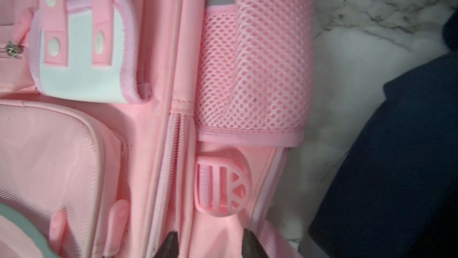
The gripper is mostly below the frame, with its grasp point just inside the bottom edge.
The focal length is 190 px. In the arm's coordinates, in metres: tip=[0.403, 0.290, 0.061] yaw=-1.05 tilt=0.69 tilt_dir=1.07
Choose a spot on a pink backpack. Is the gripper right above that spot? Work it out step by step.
Pink backpack: pixel (35, 154)
Going straight down, the gripper lands at: (223, 234)
Error right in the image ≈ -0.139 m
Error up in the image ≈ 0.044 m
Image right, in the arm's axes = (cos(yaw), sin(yaw)) = (cos(-1.05), sin(-1.05)) = (0.498, -0.867)
Image up, in the arm's axes = (-sin(yaw), cos(yaw)) = (0.867, 0.498)
Move = error right * image right + error up * image up = -0.139 * (0.498, -0.867) + 0.044 * (0.867, 0.498) = (-0.031, 0.142) m
Goal = tip + move = (0.403, 0.290) + (-0.031, 0.142) = (0.372, 0.432) m
Length of the move = sqrt((-0.031)^2 + 0.142^2) = 0.145 m
Lined up (within 0.02 m)? 0.145 >= 0.02, so no
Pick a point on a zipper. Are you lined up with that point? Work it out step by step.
Zipper: pixel (174, 148)
Going straight down, the gripper lands at: (223, 234)
Error right in the image ≈ -0.023 m
Error up in the image ≈ 0.047 m
Image right, in the arm's axes = (cos(yaw), sin(yaw)) = (cos(-1.05), sin(-1.05)) = (0.498, -0.867)
Image up, in the arm's axes = (-sin(yaw), cos(yaw)) = (0.867, 0.498)
Move = error right * image right + error up * image up = -0.023 * (0.498, -0.867) + 0.047 * (0.867, 0.498) = (0.029, 0.043) m
Goal = tip + move = (0.403, 0.290) + (0.029, 0.043) = (0.432, 0.333) m
Length of the move = sqrt(0.029^2 + 0.043^2) = 0.052 m
Lined up (within 0.02 m)? 0.052 >= 0.02, so no
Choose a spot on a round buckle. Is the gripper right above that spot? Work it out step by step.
Round buckle: pixel (223, 187)
Going straight down, the gripper lands at: (223, 234)
Error right in the image ≈ 0.002 m
Error up in the image ≈ 0.025 m
Image right, in the arm's axes = (cos(yaw), sin(yaw)) = (cos(-1.05), sin(-1.05)) = (0.498, -0.867)
Image up, in the arm's axes = (-sin(yaw), cos(yaw)) = (0.867, 0.498)
Move = error right * image right + error up * image up = 0.002 * (0.498, -0.867) + 0.025 * (0.867, 0.498) = (0.023, 0.011) m
Goal = tip + move = (0.403, 0.290) + (0.023, 0.011) = (0.426, 0.301) m
Length of the move = sqrt(0.023^2 + 0.011^2) = 0.025 m
Lined up (within 0.02 m)? 0.025 >= 0.02, so no
